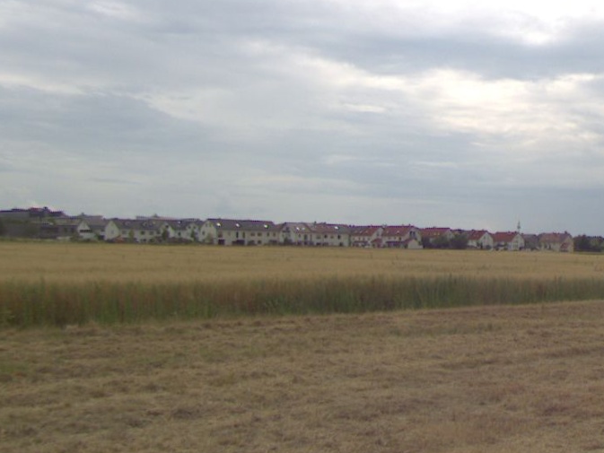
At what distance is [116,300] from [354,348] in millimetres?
7374

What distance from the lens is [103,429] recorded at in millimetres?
8559

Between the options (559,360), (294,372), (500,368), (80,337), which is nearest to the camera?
(294,372)

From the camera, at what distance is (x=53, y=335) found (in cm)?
1623

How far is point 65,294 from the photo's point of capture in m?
18.9

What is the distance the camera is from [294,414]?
927 centimetres

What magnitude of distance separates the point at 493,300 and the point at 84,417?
1982 cm

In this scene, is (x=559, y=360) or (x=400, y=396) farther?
(x=559, y=360)

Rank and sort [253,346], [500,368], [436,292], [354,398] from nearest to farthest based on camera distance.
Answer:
[354,398] → [500,368] → [253,346] → [436,292]

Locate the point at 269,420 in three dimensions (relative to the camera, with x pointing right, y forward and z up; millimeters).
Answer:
(-294, 8962, -1841)

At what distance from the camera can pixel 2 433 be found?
329 inches

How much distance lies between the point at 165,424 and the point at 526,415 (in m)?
3.55

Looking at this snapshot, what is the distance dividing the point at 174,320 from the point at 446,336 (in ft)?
19.6

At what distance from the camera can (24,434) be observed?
328 inches

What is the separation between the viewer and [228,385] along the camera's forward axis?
36.6 feet

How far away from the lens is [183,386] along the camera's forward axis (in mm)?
10756

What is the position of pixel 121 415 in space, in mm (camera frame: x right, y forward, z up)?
(-1725, 9253, -1805)

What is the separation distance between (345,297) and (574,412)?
564 inches

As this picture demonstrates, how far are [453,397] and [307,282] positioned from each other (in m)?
13.2

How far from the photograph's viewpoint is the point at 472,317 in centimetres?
2163

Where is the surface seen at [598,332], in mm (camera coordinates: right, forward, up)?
(5832, 16880, -2020)

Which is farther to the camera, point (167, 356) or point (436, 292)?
point (436, 292)

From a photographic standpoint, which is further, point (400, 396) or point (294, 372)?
point (294, 372)
